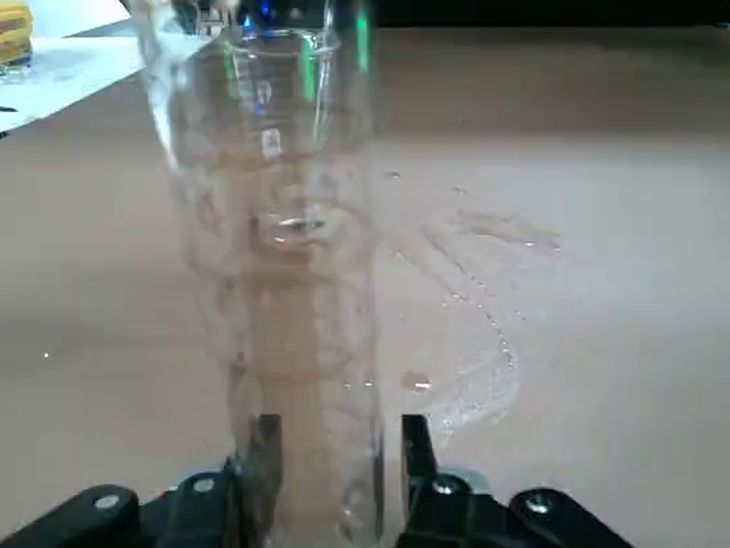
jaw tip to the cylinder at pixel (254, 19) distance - 4.5 inches
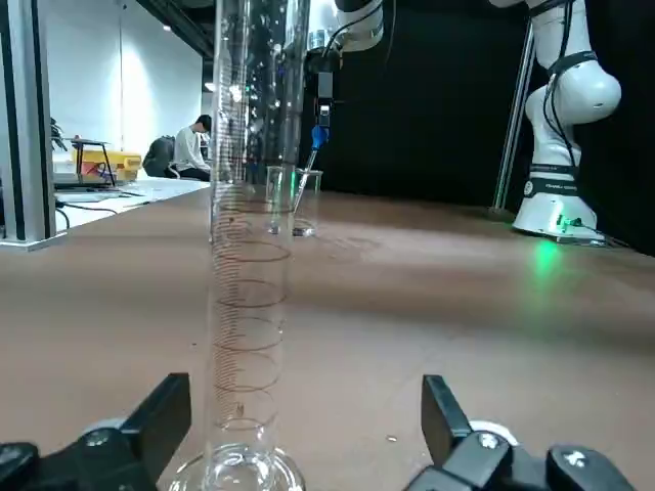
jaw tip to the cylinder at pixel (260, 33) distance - 4.8 inches
